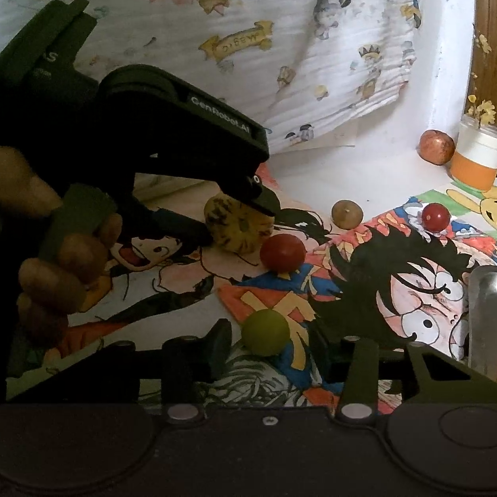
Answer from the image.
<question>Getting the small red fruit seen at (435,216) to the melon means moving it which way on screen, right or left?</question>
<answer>Left.</answer>
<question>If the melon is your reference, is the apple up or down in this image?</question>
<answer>Up.</answer>
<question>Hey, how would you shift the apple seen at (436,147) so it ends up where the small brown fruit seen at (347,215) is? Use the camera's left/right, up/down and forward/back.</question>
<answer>Left: 20.8 cm, down: 14.4 cm, back: 16.2 cm.</answer>
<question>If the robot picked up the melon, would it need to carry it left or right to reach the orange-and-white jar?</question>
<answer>Right.</answer>
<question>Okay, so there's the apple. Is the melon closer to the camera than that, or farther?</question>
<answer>Closer.</answer>
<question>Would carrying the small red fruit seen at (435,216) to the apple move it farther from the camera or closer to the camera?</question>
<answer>Farther.</answer>
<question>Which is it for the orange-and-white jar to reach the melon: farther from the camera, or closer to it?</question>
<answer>Closer.</answer>
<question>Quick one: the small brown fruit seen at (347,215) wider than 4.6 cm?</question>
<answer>No.</answer>
